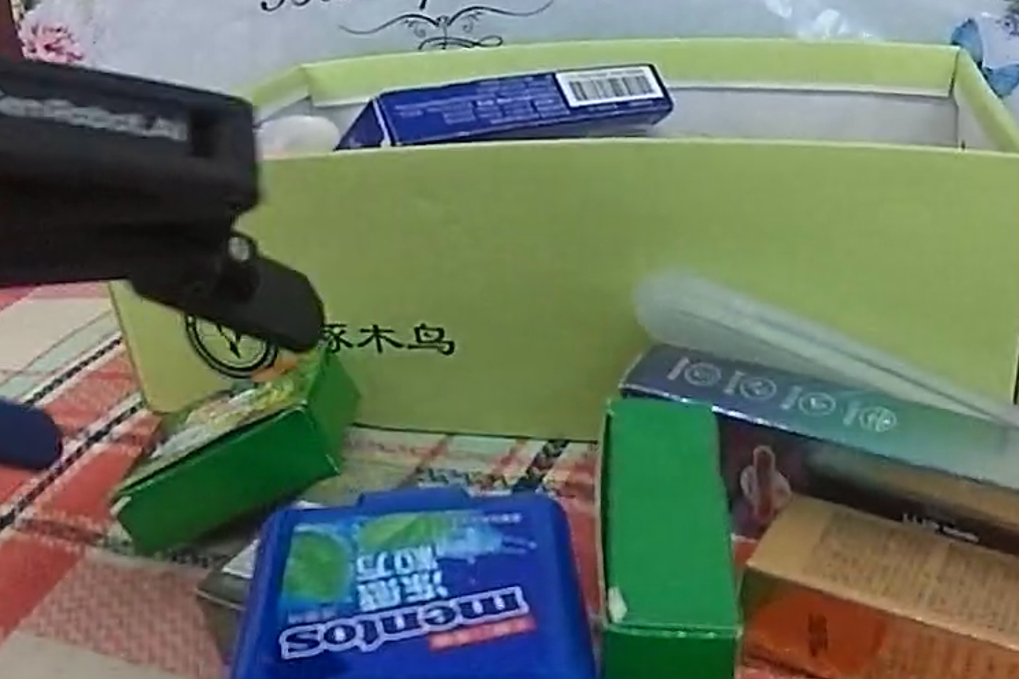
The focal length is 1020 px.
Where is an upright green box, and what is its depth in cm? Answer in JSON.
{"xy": [665, 623], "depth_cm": 11.9}
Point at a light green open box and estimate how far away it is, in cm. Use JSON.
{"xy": [748, 239], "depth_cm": 23.9}
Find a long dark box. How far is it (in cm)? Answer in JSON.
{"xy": [885, 438], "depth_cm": 21.3}
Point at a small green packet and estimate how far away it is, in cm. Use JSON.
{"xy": [240, 458], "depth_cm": 25.4}
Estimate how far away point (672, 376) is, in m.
0.240
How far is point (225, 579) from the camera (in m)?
0.221
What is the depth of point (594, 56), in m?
0.373
